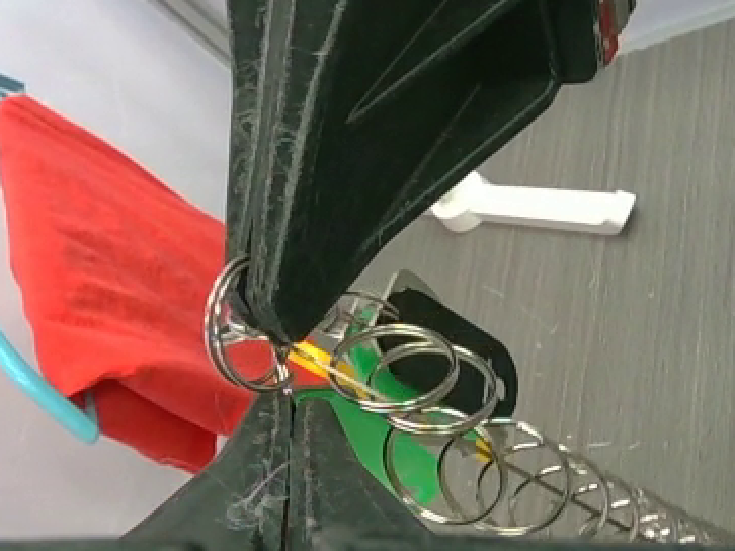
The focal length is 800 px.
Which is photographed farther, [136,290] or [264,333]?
[136,290]

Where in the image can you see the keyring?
(241, 335)

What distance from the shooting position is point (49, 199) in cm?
49.6

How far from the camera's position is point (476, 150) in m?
0.158

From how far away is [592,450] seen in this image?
589 millimetres

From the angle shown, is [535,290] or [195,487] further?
[535,290]

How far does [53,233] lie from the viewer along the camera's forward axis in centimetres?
46.4

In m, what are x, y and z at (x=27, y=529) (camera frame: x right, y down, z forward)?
(-0.328, 0.245, 0.723)

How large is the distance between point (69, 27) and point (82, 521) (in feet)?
1.667

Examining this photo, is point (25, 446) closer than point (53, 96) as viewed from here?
Yes

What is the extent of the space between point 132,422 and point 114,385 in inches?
1.25

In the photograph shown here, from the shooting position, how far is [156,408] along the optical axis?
0.442 metres

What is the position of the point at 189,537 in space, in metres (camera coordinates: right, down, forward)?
(-0.018, 0.027, 0.078)

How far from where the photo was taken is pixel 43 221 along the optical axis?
1.540 ft

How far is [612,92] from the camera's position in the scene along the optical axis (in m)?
0.749

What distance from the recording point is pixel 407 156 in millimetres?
151

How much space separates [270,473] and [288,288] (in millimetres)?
38

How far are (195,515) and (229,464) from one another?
0.017 meters
